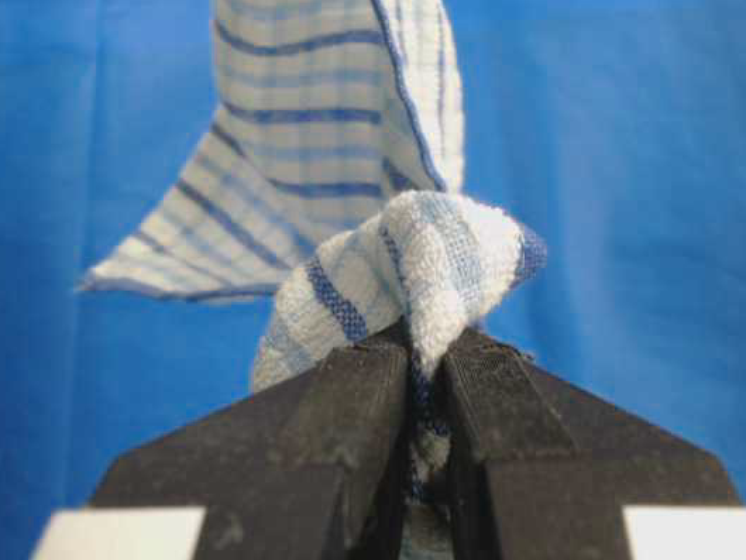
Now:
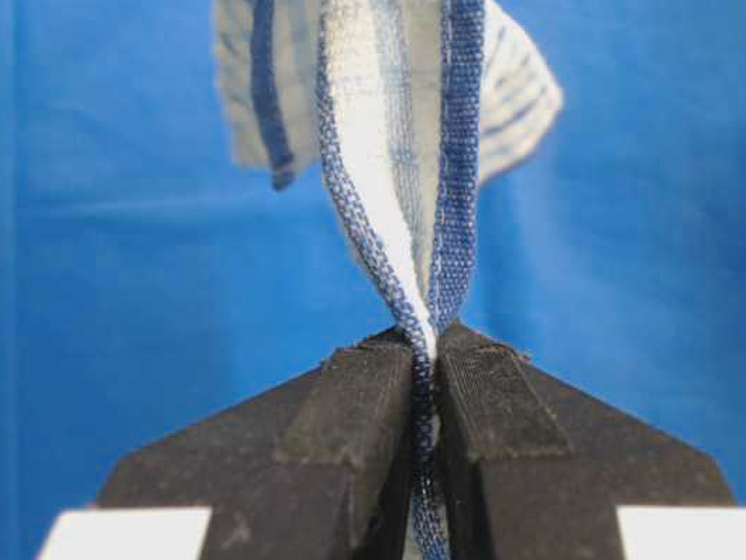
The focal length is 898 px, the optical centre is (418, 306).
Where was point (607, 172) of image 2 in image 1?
[657, 253]
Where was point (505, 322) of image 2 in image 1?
hidden
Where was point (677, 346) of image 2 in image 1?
[737, 422]
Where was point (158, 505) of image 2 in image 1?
on the gripper
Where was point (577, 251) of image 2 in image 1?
[630, 328]
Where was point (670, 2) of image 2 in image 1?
[712, 97]
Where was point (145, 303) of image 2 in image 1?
[200, 377]
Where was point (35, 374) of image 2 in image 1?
[89, 444]
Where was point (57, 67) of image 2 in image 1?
[128, 158]
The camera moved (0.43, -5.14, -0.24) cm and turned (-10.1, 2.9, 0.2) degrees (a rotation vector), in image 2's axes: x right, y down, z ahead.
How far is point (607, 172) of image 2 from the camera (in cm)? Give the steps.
Match in image 1: (657, 253)
Lens distortion: small
Without the rotation = (657, 253) rotated by (10.1, -2.9, -0.2) degrees = (614, 92)
Shift in y = 92 - 172 = -80 px
Pixels from centre = 92 - 306 = -214 px
Depth = (focal length · move down - pixels from centre · move ahead) / shift = (898 · (-5.14) - (-214) · (-0.24)) / (-80) = (-4615.72 - 51.36) / (-80) = -4667.08 / (-80) = 58.3 cm
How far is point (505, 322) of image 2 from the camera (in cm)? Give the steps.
Match in image 1: hidden, so can't triangulate
Depth ≈ 55.2 cm
